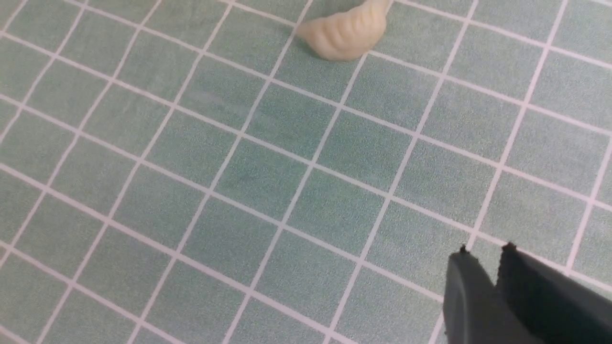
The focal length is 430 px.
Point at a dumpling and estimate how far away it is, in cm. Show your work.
Position in the image: (341, 35)
Opposite edges: (310, 47), (386, 20)
Size in the image = √((386 − 310)² + (47 − 20)²) = 81 px
Real size ≈ 4.9 cm
Distance from the camera = focal length × real size ÷ size in the image = 430 × 4.9 ÷ 81 = 26.0 cm
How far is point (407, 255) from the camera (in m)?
0.243
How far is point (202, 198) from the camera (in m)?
0.264
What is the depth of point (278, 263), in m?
0.249
